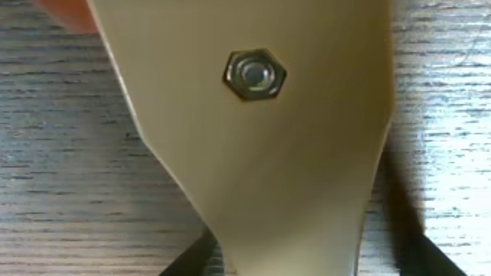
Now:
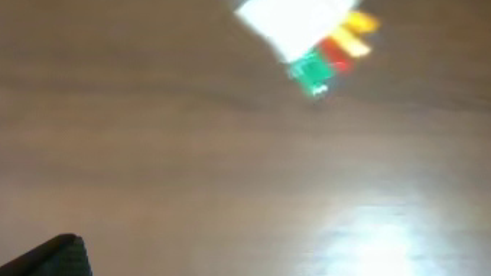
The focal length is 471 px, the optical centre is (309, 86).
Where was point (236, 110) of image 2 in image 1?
out of view
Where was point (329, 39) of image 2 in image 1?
out of view
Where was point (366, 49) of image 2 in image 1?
out of view
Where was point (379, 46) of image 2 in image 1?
out of view
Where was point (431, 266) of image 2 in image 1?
out of view
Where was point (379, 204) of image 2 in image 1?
out of view
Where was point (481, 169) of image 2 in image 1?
out of view
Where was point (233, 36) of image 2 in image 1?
out of view
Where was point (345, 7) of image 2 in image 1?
out of view
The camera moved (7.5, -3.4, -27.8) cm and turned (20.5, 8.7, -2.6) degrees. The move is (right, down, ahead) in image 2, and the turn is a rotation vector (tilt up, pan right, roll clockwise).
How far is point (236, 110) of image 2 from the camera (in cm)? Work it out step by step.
In image 1: out of view, so can't triangulate
Depth by eye ~ 34.6 cm
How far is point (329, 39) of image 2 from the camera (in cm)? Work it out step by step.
In image 1: out of view, so can't triangulate
Depth by eye ~ 31.9 cm
